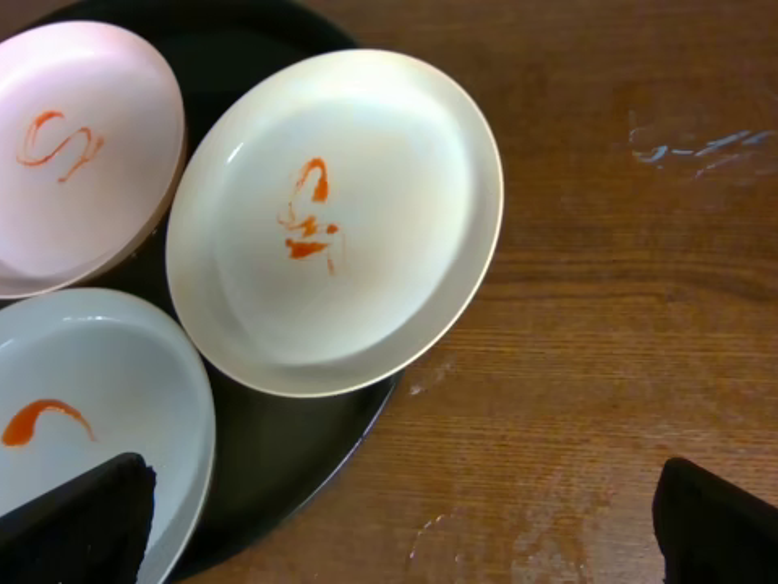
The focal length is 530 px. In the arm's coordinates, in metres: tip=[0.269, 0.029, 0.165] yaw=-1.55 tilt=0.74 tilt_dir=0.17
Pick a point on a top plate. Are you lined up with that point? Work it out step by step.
Top plate: pixel (337, 208)
Spot straight below the gripper: (447, 463)
Offset right in the image ≈ -0.055 m
Offset up in the image ≈ 0.131 m
Image right, in the arm's axes = (cos(yaw), sin(yaw)) = (cos(-1.55), sin(-1.55)) = (0.021, -1.000)
Image up, in the arm's axes = (-sin(yaw), cos(yaw)) = (1.000, 0.021)
Move = offset right × image right + offset up × image up = -0.055 × (0.021, -1.000) + 0.131 × (1.000, 0.021) = (0.130, 0.058) m
Goal = tip + move = (0.269, 0.029) + (0.130, 0.058) = (0.399, 0.087) m
Distance to move = √(0.130² + 0.058²) = 0.142 m
Lined up (within 0.02 m)? 0.142 ≥ 0.02, so no
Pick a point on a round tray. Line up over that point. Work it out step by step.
Round tray: pixel (227, 41)
Spot straight below the gripper: (447, 463)
Offset right in the image ≈ -0.143 m
Offset up in the image ≈ 0.269 m
Image right, in the arm's axes = (cos(yaw), sin(yaw)) = (cos(-1.55), sin(-1.55)) = (0.021, -1.000)
Image up, in the arm's axes = (-sin(yaw), cos(yaw)) = (1.000, 0.021)
Move = offset right × image right + offset up × image up = -0.143 × (0.021, -1.000) + 0.269 × (1.000, 0.021) = (0.266, 0.149) m
Goal = tip + move = (0.269, 0.029) + (0.266, 0.149) = (0.535, 0.178) m
Distance to move = √(0.266² + 0.149²) = 0.305 m
Already lined up (within 0.02 m)? 0.305 ≥ 0.02, so no
